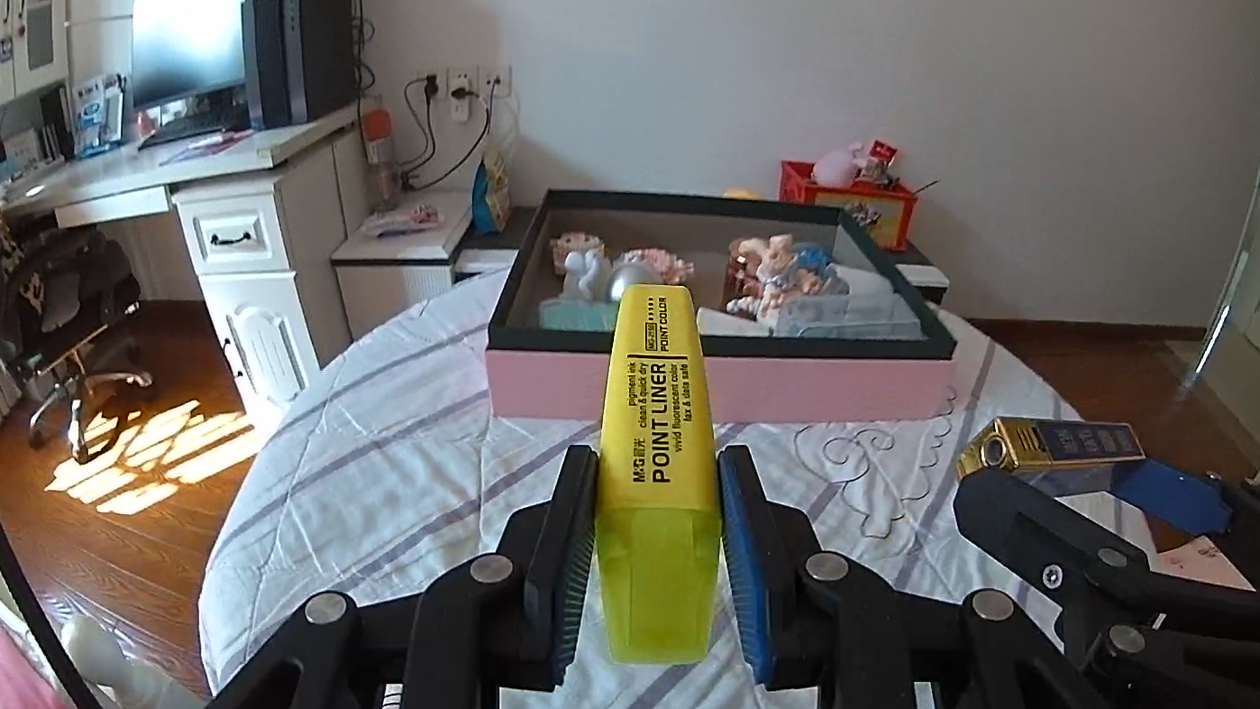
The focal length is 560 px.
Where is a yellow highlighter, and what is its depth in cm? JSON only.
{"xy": [657, 492], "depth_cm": 10.8}
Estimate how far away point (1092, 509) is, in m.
0.249
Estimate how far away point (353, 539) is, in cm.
22.6
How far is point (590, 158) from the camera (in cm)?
144.0
